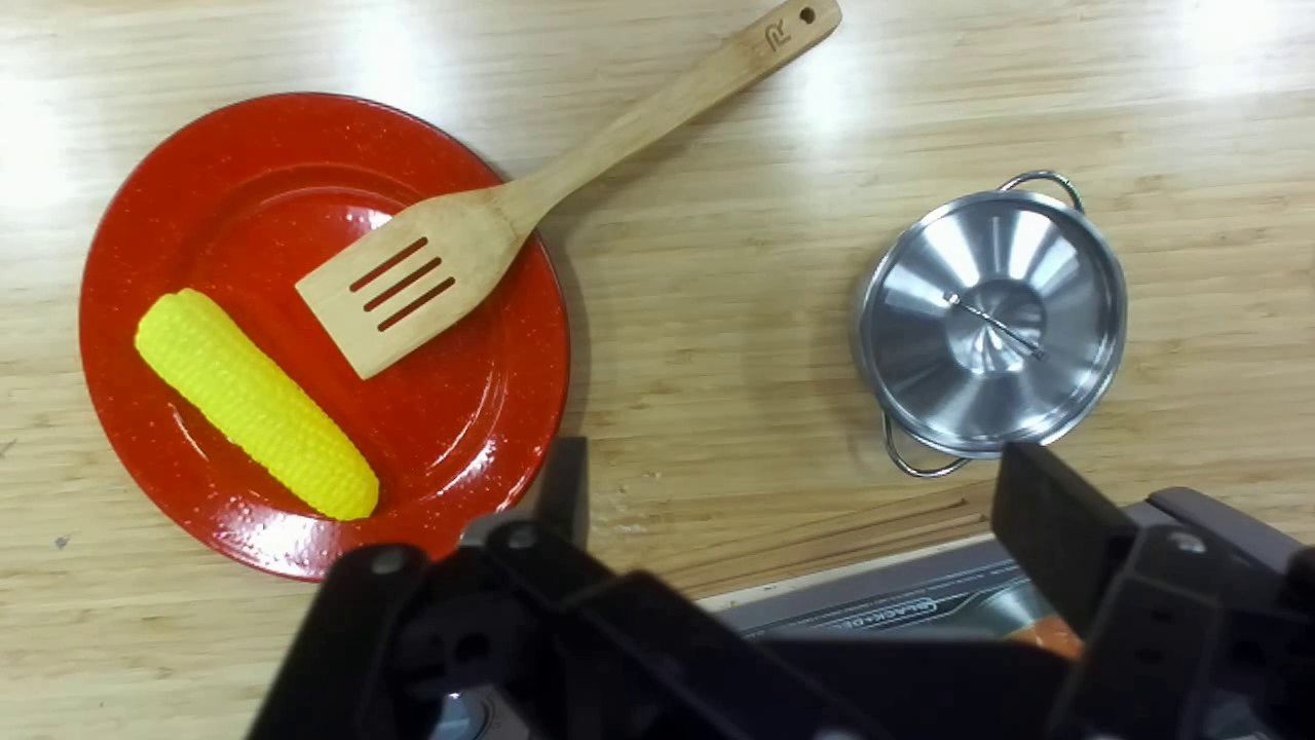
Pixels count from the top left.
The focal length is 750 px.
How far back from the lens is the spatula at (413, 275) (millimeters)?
About 372mm.
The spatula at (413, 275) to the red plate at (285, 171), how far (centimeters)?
I get 8.8cm.
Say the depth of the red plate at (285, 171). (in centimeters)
Estimated at 38.2cm.
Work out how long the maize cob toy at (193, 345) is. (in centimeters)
It's about 14.5cm long.
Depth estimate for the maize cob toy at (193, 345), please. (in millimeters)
That's 369mm.
